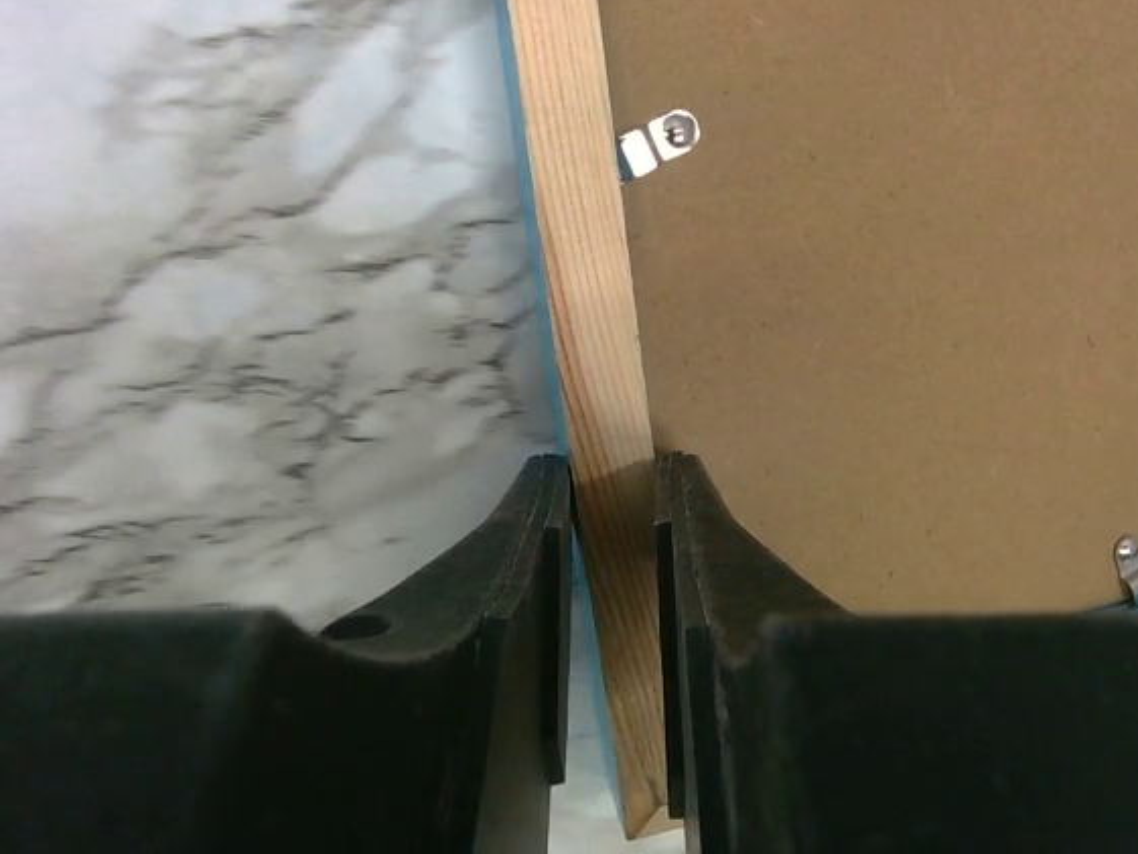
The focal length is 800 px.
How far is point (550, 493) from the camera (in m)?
0.120
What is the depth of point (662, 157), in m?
0.151
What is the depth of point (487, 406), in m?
0.153
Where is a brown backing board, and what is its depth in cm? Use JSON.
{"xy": [966, 260], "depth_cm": 16.7}
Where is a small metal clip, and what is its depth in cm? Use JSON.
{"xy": [670, 134], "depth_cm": 15.0}
